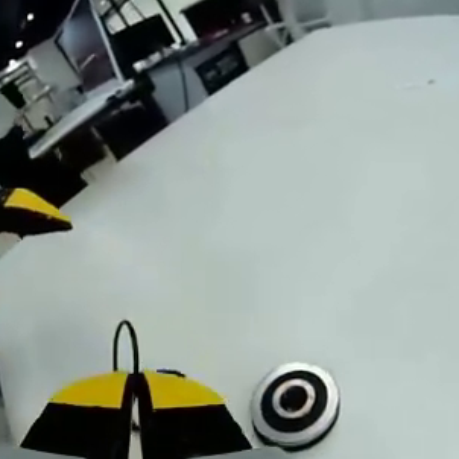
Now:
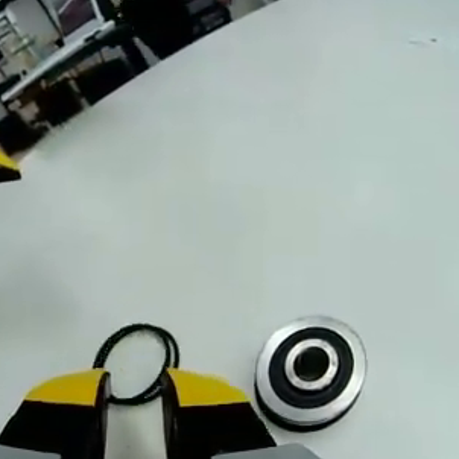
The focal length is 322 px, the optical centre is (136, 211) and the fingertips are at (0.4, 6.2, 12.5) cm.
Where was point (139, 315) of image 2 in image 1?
[160, 358]
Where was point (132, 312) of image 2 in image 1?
[156, 355]
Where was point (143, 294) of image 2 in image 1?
[164, 340]
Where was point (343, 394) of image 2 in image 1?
[319, 420]
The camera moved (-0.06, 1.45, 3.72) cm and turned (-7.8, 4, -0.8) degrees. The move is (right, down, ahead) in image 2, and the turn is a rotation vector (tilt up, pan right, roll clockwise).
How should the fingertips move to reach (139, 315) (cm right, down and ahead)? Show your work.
Match in image 1: (160, 358)
Lens distortion: too large to triangulate
Depth ≈ 17.2 cm
Right of the camera ≈ 0.1 cm
Down from the camera ≈ 5.8 cm
From the fingertips = (right, down, depth) - fingertips = (0.1, 5.8, 17.2) - (0.4, 6.2, 12.5) = (-0.3, -0.4, 4.7) cm
Between the fingers? no
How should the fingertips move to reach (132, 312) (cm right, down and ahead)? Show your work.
Match in image 1: (156, 355)
Lens distortion: too large to triangulate
Depth ≈ 17.5 cm
Right of the camera ≈ -0.2 cm
Down from the camera ≈ 5.7 cm
From the fingertips = (right, down, depth) - fingertips = (-0.2, 5.7, 17.5) - (0.4, 6.2, 12.5) = (-0.6, -0.5, 5.0) cm
Between the fingers? no
